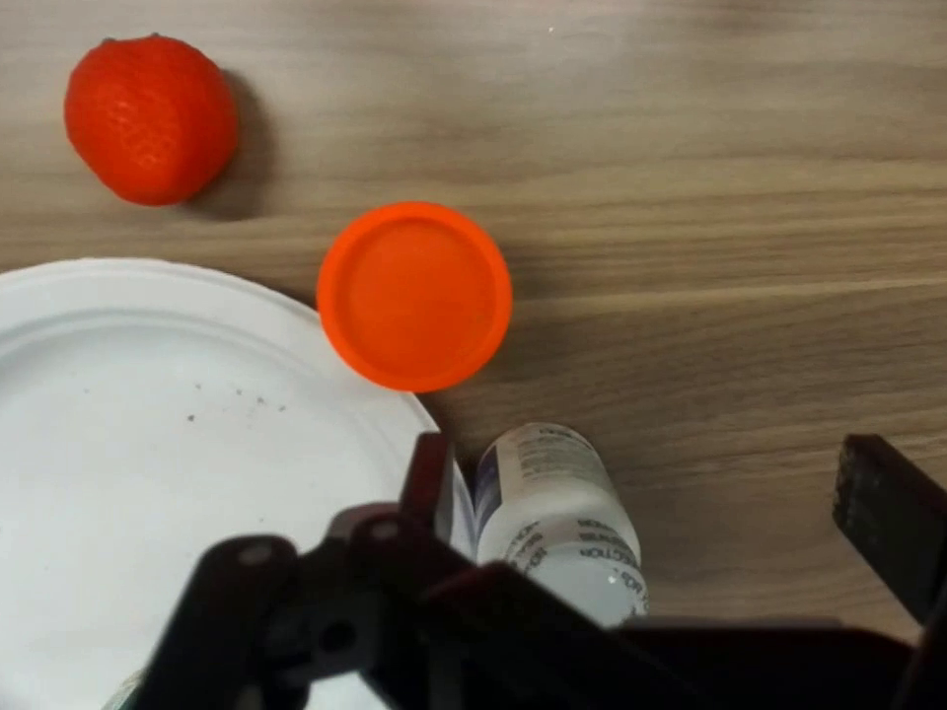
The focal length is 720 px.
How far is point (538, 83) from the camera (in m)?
0.232
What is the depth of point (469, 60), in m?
0.230
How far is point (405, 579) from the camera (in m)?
0.102
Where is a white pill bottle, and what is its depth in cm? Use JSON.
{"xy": [558, 512], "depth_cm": 19.0}
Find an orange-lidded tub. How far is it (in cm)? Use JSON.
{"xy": [413, 295], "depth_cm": 19.2}
